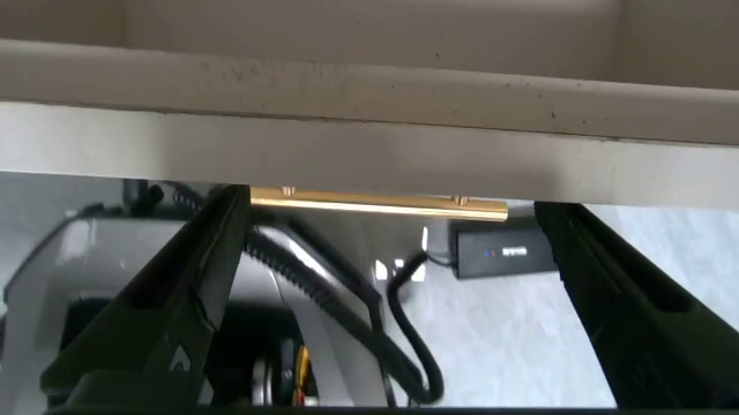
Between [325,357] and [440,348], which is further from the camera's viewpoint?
[440,348]

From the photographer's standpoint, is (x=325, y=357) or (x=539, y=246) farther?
(x=539, y=246)

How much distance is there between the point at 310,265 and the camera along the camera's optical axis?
43.8 cm

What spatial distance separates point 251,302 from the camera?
45.6 centimetres

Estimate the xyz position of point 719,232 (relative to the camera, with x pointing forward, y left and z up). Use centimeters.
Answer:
(68.0, -64.1, -4.6)

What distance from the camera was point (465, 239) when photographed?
2.157 ft

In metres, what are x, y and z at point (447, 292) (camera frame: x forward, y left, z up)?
(0.721, -0.152, -0.164)

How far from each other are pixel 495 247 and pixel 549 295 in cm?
17.1

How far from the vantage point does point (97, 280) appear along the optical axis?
45.4cm

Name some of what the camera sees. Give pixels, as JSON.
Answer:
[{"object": "gold handle", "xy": [381, 204]}]

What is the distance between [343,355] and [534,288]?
0.422 metres

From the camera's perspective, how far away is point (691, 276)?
0.699 m

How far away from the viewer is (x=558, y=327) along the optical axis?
74.7 centimetres

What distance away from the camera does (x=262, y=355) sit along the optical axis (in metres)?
0.491

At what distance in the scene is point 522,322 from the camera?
743mm

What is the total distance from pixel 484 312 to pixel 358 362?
13.52 inches

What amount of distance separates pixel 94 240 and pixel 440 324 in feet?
1.932
